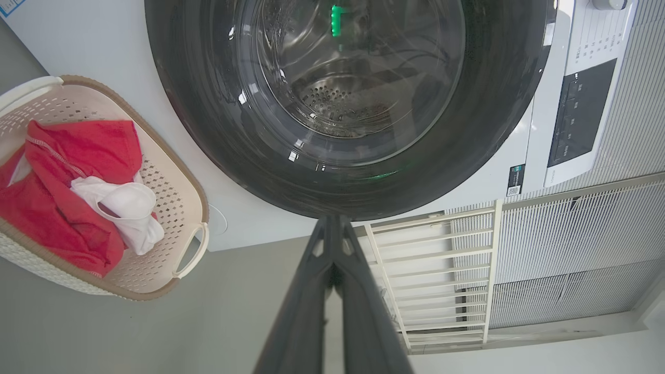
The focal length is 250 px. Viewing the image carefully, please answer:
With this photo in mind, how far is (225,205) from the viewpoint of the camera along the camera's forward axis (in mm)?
493

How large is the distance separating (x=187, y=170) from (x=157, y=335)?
32.9 centimetres

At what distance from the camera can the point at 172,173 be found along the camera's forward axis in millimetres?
435

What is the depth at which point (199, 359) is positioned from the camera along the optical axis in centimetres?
55.6

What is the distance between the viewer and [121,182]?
1.249ft

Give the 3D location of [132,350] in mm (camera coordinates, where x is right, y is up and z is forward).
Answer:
(-352, -271, 420)

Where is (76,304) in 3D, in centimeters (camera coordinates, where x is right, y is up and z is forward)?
(-38.4, -16.2, 35.3)

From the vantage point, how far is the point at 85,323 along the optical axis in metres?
0.36

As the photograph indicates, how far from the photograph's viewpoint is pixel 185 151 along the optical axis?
17.06 inches

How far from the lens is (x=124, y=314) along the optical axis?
420mm

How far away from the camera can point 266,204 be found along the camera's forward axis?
18.77 inches

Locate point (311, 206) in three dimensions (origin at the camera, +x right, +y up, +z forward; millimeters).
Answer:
(-37, -17, 451)

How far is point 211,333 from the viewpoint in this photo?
605mm
